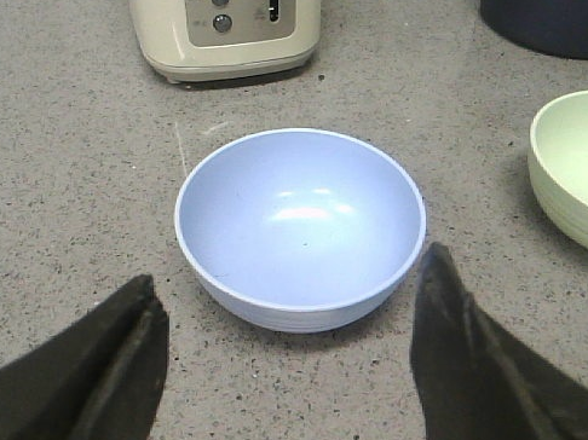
Q1. Could you check which is nearer to the camera, point (26, 179) or point (339, 290)?
A1. Point (339, 290)

Q2. Which is farther from the spot the photo was taken from, point (5, 403) or point (387, 360)?
A2. Point (387, 360)

Q3. Depth of point (185, 353) from the viewer?
A3. 319 millimeters

